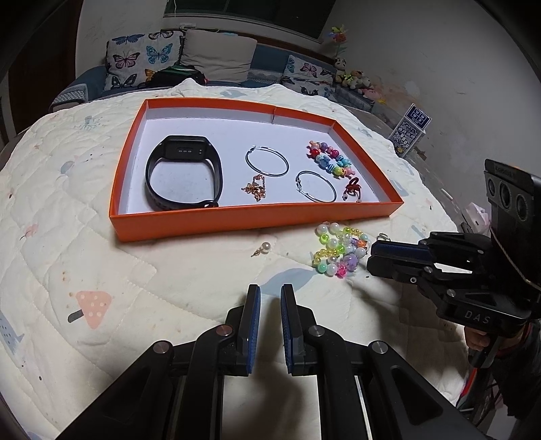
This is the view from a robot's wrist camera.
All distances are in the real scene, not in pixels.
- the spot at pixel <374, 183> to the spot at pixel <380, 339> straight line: 0.208 m
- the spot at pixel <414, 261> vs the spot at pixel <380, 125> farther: the spot at pixel <380, 125>
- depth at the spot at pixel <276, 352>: 0.117 m
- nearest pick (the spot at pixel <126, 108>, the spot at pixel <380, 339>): the spot at pixel <380, 339>
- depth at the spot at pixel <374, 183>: 0.261 m
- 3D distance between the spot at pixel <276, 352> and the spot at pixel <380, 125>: 0.758 m
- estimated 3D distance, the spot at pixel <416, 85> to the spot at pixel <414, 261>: 2.205 m
